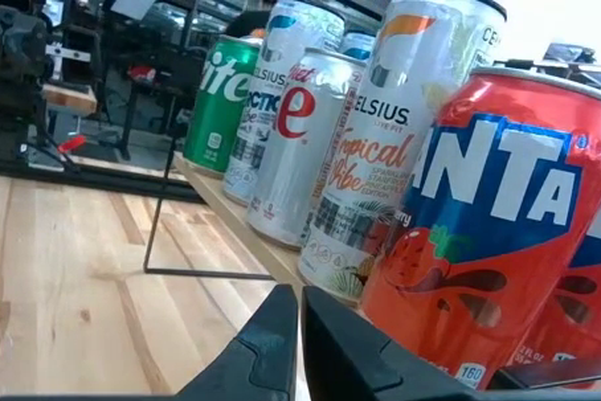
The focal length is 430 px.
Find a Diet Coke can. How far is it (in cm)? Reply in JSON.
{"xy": [323, 78], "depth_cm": 24.3}
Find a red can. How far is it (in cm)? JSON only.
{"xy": [520, 163], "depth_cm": 13.5}
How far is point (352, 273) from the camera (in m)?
0.219
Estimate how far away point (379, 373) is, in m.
0.063
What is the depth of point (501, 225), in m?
0.140
